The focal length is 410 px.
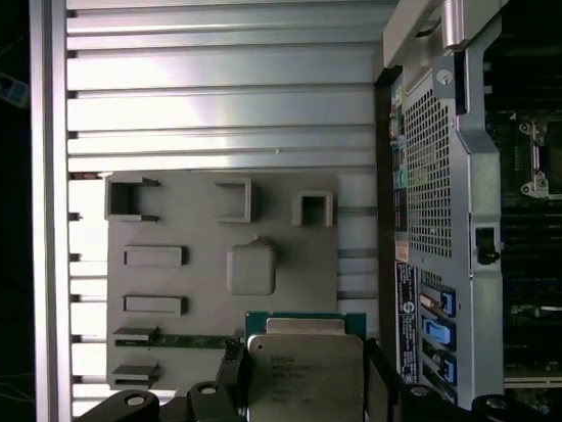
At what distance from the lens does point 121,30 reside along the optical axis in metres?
0.39

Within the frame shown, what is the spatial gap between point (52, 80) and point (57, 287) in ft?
0.67

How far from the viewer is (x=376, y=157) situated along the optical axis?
14.51 inches

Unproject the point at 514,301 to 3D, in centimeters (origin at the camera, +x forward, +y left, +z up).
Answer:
(30.3, -17.7, -6.9)

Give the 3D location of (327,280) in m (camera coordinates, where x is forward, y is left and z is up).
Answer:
(0.379, -0.044, -0.065)

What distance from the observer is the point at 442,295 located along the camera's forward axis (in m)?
0.25

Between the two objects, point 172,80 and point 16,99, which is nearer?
point 172,80

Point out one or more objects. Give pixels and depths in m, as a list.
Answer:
- cpu (305, 383): 0.148 m

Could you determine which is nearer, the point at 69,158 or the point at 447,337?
the point at 447,337

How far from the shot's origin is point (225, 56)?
0.39 meters

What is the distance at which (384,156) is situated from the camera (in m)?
0.37

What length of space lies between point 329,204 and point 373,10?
0.644ft

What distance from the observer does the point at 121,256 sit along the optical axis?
37.9cm

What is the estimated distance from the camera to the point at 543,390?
35.6 cm

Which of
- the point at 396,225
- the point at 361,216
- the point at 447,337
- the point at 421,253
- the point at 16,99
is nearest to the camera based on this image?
the point at 447,337

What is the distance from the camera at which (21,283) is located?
1218 mm

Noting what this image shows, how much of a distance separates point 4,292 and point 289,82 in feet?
4.10

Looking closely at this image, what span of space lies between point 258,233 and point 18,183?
3.767 feet
